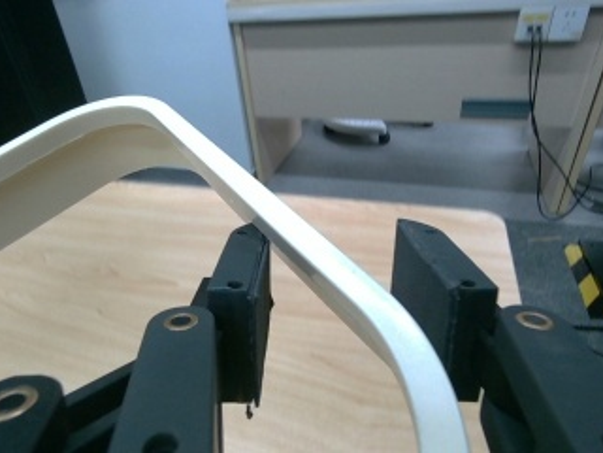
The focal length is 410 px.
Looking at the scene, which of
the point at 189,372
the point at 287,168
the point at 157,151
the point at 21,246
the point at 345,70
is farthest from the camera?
the point at 287,168

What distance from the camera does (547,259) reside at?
1275 mm

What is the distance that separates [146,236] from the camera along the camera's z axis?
478mm

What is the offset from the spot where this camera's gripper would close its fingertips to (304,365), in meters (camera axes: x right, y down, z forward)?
(-0.006, 0.100, 0.201)

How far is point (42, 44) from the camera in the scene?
4.620 ft

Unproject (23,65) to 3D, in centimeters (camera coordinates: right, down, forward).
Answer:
(-96.6, -56.0, 140.4)

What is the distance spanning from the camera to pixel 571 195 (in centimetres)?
141.1

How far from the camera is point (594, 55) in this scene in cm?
115.5

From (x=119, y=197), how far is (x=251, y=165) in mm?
1182

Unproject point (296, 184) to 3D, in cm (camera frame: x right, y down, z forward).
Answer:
(-2.1, -18.4, 178.2)

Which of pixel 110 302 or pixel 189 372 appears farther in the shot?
pixel 110 302

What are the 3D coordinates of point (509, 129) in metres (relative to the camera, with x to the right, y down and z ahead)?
(1.048, -0.489, 2.060)

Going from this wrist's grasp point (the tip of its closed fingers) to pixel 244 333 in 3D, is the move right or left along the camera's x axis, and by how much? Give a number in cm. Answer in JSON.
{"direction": "left", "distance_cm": 1.8}

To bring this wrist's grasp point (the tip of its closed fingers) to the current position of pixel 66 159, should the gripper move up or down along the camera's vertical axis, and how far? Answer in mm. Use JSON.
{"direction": "up", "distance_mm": 33}

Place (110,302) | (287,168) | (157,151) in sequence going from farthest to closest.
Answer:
(287,168)
(110,302)
(157,151)

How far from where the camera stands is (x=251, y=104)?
159.5cm

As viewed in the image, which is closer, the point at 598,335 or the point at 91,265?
the point at 91,265

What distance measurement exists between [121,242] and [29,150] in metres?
0.349

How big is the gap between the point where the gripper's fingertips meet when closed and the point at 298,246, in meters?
0.026

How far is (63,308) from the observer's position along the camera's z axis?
38.7 centimetres

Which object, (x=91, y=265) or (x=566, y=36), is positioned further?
(x=566, y=36)

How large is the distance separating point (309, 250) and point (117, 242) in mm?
442

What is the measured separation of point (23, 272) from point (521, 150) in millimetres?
1985

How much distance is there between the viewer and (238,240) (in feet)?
0.305

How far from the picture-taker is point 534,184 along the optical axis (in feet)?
5.342

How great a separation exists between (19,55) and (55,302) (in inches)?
54.85

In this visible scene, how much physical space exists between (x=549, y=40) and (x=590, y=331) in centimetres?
80.9
